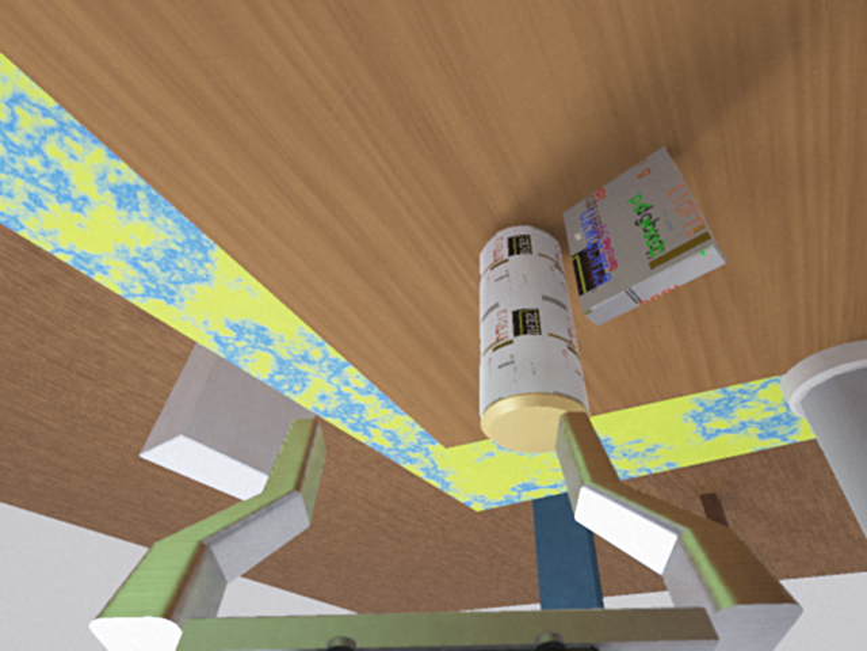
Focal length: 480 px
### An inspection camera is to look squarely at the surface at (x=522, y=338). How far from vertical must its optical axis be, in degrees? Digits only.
90

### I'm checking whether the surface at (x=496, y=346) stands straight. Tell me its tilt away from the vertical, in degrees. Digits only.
0

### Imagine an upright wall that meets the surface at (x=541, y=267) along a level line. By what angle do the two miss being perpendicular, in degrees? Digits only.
90

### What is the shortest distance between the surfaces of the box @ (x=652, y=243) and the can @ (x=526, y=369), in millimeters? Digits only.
13

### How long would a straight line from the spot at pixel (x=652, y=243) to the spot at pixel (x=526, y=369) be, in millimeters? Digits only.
86

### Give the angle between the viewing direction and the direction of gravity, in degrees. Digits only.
48

